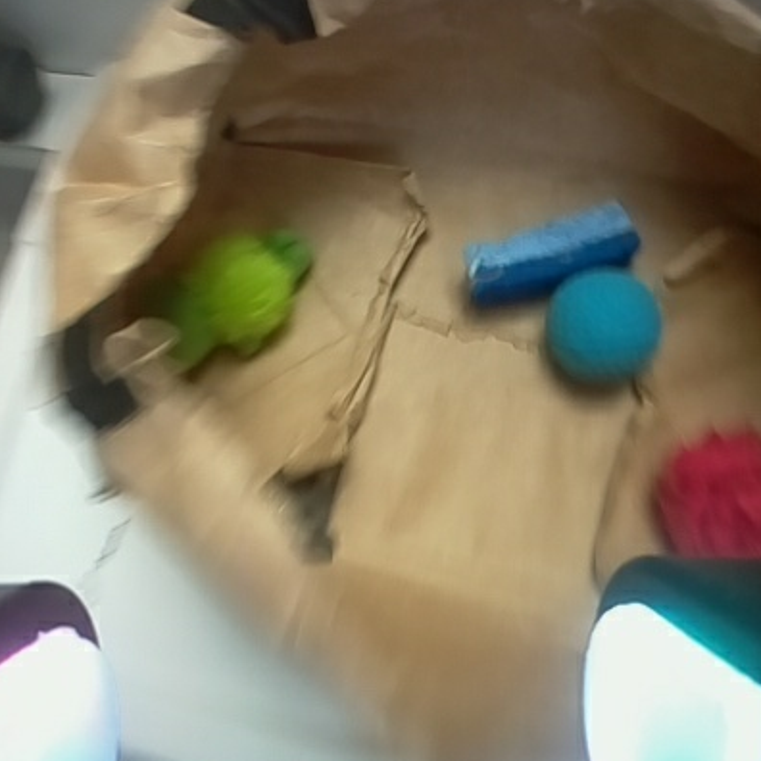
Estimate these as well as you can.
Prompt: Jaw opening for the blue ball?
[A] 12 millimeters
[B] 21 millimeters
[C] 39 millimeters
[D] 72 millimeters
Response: [C]

